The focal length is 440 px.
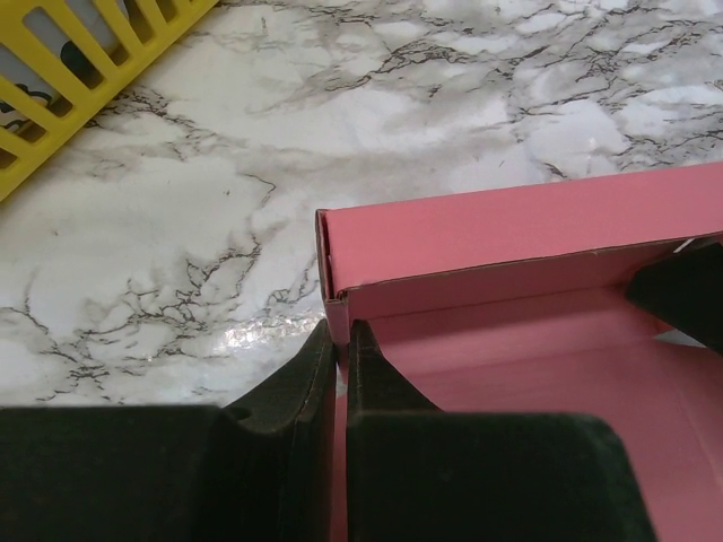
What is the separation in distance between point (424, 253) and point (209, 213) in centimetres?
11.5

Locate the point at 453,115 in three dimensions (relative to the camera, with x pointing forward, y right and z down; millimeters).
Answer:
(195, 39, -71)

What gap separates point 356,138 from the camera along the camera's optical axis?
0.630ft

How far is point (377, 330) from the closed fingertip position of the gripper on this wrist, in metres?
0.026

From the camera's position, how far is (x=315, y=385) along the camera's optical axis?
3.55 inches

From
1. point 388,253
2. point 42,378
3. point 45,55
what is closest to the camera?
point 388,253

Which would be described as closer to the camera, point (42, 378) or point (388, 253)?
point (388, 253)

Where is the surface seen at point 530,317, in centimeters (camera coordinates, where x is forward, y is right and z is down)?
(17.4, 6.5, 1.6)

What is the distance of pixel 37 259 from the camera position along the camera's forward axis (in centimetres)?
17.9

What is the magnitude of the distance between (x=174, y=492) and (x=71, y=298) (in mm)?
180

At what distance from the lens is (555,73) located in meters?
0.200

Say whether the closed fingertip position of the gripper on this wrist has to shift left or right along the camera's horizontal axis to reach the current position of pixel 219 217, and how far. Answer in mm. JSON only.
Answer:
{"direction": "left", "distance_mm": 54}

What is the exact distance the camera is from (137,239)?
18.1cm

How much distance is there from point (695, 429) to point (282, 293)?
0.541ft

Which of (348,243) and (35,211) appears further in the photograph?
(35,211)

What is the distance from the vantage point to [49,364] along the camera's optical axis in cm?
17.1

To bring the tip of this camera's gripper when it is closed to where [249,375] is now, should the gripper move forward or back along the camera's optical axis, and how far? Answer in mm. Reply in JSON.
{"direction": "forward", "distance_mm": 22}

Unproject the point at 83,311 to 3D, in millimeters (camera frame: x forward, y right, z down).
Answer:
(175, -112, 14)

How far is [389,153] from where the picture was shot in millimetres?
191

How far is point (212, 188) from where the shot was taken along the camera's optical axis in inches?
7.34

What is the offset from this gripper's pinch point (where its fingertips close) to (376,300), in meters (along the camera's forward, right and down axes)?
(0.003, 0.011, -0.010)

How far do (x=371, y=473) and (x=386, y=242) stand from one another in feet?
0.250

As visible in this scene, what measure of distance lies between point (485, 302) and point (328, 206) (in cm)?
7.5

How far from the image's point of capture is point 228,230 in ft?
0.599

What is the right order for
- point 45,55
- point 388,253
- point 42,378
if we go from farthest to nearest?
point 42,378, point 45,55, point 388,253

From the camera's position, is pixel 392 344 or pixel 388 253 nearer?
pixel 388 253

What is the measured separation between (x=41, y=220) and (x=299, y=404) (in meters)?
0.167
